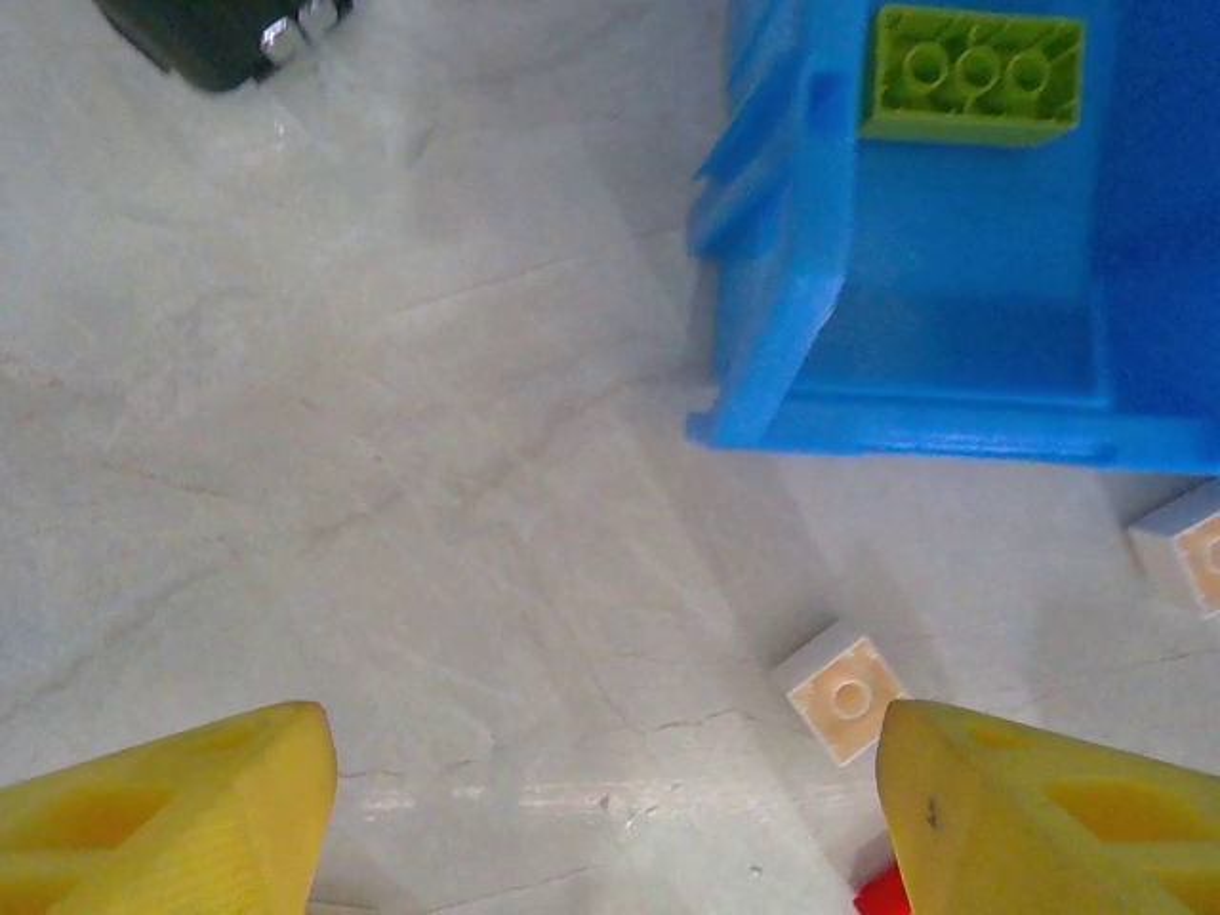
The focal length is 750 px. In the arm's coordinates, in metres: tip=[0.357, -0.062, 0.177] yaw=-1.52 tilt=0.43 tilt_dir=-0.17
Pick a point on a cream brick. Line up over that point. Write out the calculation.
Cream brick: at (843, 696)
Going straight down, the gripper lands at: (552, 552)
Gap right in the image: about 0.093 m
Gap up in the image: about -0.047 m
Image right, in the arm's axes = (cos(yaw), sin(yaw)) = (cos(-1.52), sin(-1.52)) = (0.051, -0.999)
Image up, in the arm's axes = (-sin(yaw), cos(yaw)) = (0.999, 0.051)
Move = gap right * image right + gap up * image up = 0.093 * (0.051, -0.999) + (-0.047) * (0.999, 0.051) = (-0.042, -0.095) m
Goal = tip + move = (0.357, -0.062) + (-0.042, -0.095) = (0.315, -0.157) m
Distance to move = sqrt((-0.042)^2 + (-0.095)^2) = 0.104 m
Lined up already (within 0.02 m)? 0.104 >= 0.02, so no
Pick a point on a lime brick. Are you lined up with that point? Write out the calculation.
Lime brick: at (973, 73)
Going straight down, the gripper lands at: (552, 552)
Gap right in the image: about 0.128 m
Gap up in the image: about 0.149 m
Image right, in the arm's axes = (cos(yaw), sin(yaw)) = (cos(-1.52), sin(-1.52)) = (0.051, -0.999)
Image up, in the arm's axes = (-sin(yaw), cos(yaw)) = (0.999, 0.051)
Move = gap right * image right + gap up * image up = 0.128 * (0.051, -0.999) + 0.149 * (0.999, 0.051) = (0.155, -0.120) m
Goal = tip + move = (0.357, -0.062) + (0.155, -0.120) = (0.512, -0.182) m
Distance to move = sqrt(0.155^2 + (-0.120)^2) = 0.196 m
Lined up (within 0.02 m)? 0.196 >= 0.02, so no
